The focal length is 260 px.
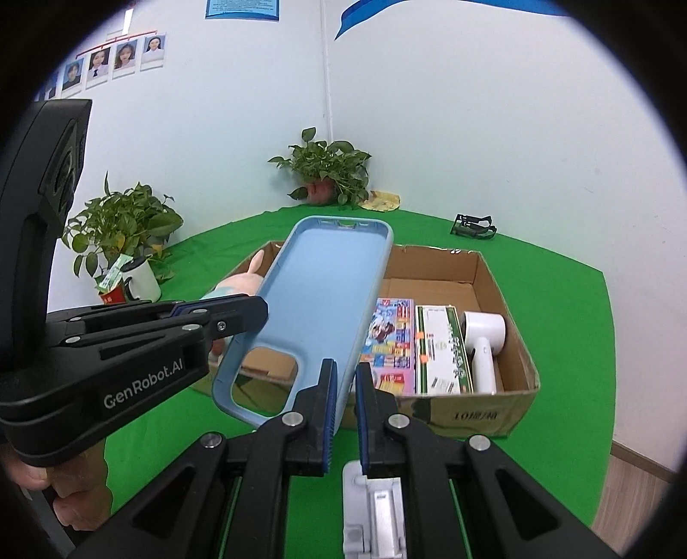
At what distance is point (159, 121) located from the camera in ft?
2.179

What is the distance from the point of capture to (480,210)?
2.836 ft

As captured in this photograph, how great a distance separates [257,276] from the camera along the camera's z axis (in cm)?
37.7

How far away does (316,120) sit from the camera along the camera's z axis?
44.85 inches

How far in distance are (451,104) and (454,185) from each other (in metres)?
0.330

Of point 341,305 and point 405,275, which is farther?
point 405,275

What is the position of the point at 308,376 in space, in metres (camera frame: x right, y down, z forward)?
(-0.019, 0.039, 0.132)

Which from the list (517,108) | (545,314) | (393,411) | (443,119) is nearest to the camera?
(393,411)

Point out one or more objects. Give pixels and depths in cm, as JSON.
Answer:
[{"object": "green-and-white carton", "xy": [442, 348], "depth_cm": 29.6}, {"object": "white phone stand", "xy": [378, 511], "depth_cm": 16.6}, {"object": "colourful booklet", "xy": [390, 344], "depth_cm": 31.8}]

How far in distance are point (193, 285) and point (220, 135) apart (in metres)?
0.732

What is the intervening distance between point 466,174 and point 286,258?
934 mm

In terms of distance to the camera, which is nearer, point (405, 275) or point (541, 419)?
point (541, 419)

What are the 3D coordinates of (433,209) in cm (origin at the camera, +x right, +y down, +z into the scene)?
(36.0, -37.7, 101.2)

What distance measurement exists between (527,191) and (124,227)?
4.252ft

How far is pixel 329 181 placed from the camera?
1137mm

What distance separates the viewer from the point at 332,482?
211 mm

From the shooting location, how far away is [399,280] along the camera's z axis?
0.525 metres

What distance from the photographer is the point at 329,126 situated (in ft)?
3.913
